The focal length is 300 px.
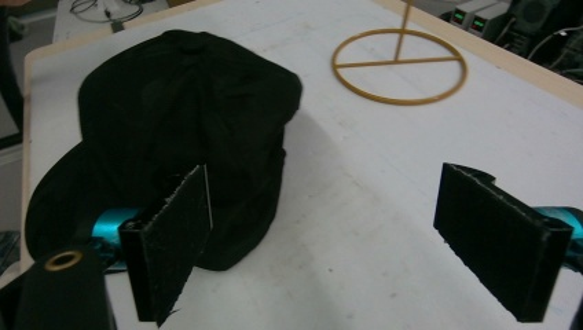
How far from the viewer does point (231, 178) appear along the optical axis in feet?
0.559

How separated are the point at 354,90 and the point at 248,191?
0.202m

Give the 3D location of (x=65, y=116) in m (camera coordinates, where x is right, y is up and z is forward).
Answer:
(-0.269, 0.059, 0.353)

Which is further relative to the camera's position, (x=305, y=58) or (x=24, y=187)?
(x=305, y=58)

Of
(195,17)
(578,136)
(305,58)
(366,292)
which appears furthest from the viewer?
(195,17)

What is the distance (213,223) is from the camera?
17.7 cm

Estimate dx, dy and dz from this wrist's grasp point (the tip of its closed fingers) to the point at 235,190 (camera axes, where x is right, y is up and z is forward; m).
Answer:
(-0.041, -0.006, 0.061)

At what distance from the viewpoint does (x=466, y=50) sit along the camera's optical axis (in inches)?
14.03

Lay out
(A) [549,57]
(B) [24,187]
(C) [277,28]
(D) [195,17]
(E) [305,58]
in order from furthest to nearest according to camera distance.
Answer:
(A) [549,57] > (D) [195,17] > (C) [277,28] > (E) [305,58] > (B) [24,187]

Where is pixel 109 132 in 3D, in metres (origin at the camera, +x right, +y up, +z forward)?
(-0.111, 0.020, 0.181)

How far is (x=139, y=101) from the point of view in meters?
0.175

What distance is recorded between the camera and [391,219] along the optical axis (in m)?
0.224

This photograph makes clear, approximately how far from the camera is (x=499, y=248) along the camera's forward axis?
0.074 meters

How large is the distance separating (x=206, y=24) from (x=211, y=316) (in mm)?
438

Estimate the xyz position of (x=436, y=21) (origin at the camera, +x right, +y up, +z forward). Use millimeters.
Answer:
(202, 200, 409)

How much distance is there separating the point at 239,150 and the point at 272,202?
60mm

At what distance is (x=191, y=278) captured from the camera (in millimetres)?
210

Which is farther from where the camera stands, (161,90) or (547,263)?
(161,90)

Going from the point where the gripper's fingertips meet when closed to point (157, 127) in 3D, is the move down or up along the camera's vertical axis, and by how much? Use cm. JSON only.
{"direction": "up", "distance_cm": 3.0}

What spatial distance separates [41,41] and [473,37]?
7.579ft

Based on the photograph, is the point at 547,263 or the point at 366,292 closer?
the point at 547,263

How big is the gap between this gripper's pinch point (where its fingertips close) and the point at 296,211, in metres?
0.128

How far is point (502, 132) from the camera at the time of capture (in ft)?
0.878

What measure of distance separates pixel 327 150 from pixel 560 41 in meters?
1.394

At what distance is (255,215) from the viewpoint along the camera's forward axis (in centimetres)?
19.7

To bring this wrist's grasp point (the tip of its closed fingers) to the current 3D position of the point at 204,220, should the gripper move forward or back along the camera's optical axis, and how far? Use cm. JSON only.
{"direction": "back", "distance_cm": 1.9}
